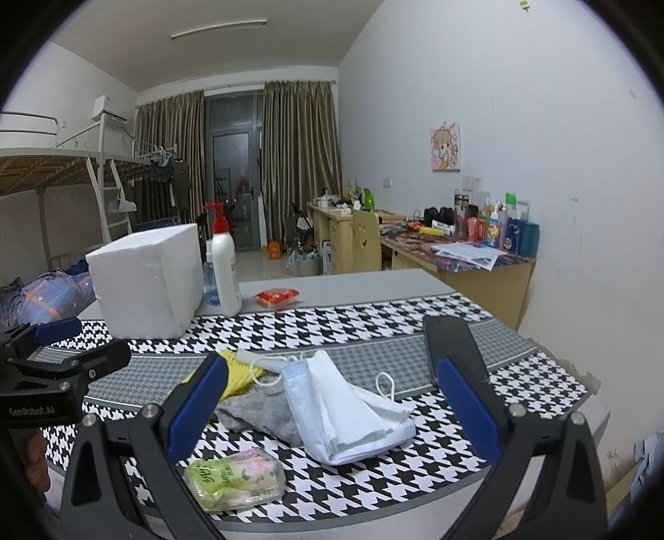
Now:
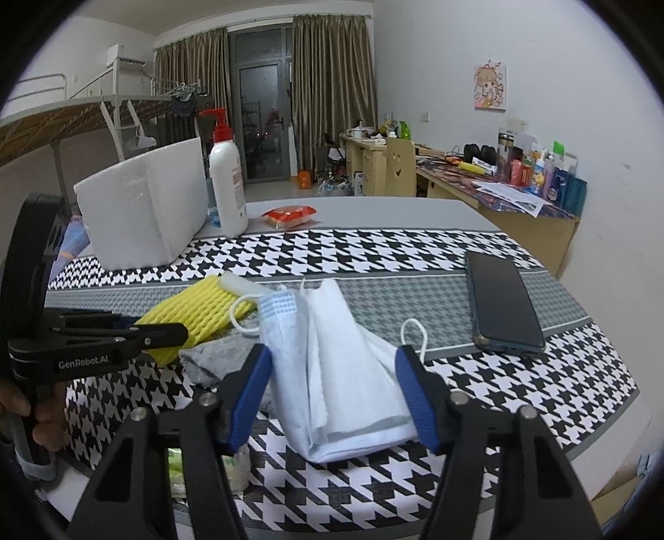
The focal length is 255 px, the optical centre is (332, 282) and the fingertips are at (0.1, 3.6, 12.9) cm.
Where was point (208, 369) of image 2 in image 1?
[242, 418]
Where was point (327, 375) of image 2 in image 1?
[330, 410]
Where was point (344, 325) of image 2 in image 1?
[336, 380]
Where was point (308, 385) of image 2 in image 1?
[321, 417]
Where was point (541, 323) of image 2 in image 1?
[487, 361]
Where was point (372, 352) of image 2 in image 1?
[357, 395]
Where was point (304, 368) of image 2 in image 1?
[317, 407]
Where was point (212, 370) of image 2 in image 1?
[245, 419]
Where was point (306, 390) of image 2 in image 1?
[320, 420]
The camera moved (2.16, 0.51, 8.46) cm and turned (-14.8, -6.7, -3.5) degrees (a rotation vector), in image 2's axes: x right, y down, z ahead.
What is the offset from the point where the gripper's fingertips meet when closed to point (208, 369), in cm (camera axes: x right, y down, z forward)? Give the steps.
Same point in image 1: (242, 418)
Lens distortion: large, but it mostly cancels out here
Corrected for the turn = (242, 418) rotated by (14.8, 6.7, 3.5) degrees = (276, 335)
Parallax in x = 276 - 208 = 68 px
Pixels from centre = 276 - 332 = -56 px
Depth = (focal length * move right - pixels from centre * move ahead) / parallax = (255 * 2.16 - (-56) * 8.46) / 68 = (550.8 - (-473.76)) / 68 = 1024.56 / 68 = 15.1 cm
Right of the camera ~ -8.4 cm
Down from the camera ~ 5.8 cm
Offset = (right, down, depth) - fingertips = (-8.4, 5.8, 15.1) - (0.1, 3.6, 12.9) = (-8.5, 2.2, 2.2) cm
Is that point where the fingertips would close? no
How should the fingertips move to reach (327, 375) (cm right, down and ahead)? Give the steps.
Same point in image 1: (330, 410)
Lens distortion: too large to triangulate
Depth ~ 12.5 cm
Right of the camera ~ -0.2 cm
Down from the camera ~ 4.8 cm
Offset = (right, down, depth) - fingertips = (-0.2, 4.8, 12.5) - (0.1, 3.6, 12.9) = (-0.3, 1.2, -0.4) cm
Is that point where the fingertips would close? yes
